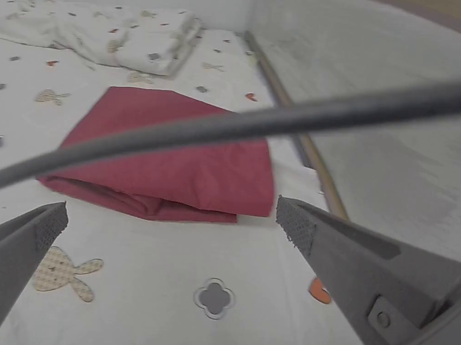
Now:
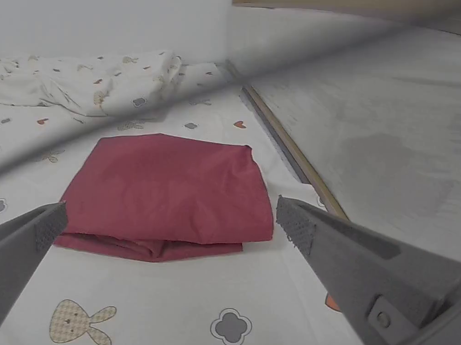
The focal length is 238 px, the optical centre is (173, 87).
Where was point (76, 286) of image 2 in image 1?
[66, 234]
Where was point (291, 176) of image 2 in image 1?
[295, 157]
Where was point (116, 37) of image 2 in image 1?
out of view
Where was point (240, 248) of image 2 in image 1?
[235, 219]
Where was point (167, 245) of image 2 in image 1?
[164, 204]
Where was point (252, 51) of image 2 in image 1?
[275, 25]
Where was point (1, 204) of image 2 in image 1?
[0, 141]
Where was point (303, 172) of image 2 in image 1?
[308, 156]
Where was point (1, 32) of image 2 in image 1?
out of view
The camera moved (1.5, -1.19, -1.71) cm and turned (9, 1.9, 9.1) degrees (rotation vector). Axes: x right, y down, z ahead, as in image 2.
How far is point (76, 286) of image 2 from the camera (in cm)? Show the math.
Same point in image 1: (66, 234)
Lens distortion: too large to triangulate
Estimated depth: about 24.8 cm
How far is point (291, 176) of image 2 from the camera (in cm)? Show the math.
Same point in image 1: (295, 157)
Lens distortion: too large to triangulate
Estimated depth: about 45.7 cm
